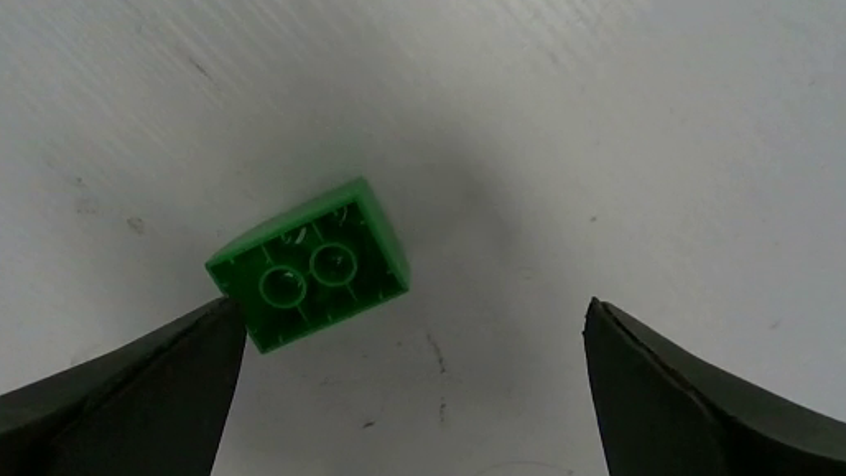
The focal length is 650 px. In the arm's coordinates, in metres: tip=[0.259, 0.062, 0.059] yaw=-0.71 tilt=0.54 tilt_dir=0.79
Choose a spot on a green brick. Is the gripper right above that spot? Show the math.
Green brick: at (311, 266)
Where the gripper would land: (412, 236)
Gap right in the picture ≈ -0.028 m
Gap up in the picture ≈ 0.000 m
Picture right, in the arm's axes = (cos(yaw), sin(yaw)) = (cos(-0.71), sin(-0.71)) = (0.758, -0.652)
Picture up, in the arm's axes = (-sin(yaw), cos(yaw)) = (0.652, 0.758)
Move = gap right · picture right + gap up · picture up = -0.028 · (0.758, -0.652) + 0.000 · (0.652, 0.758) = (-0.021, 0.018) m
Goal = tip + move = (0.259, 0.062) + (-0.021, 0.018) = (0.238, 0.080) m
Length of the move = √((-0.021)² + 0.018²) = 0.028 m
Lined up (within 0.02 m)? 0.028 ≥ 0.02, so no
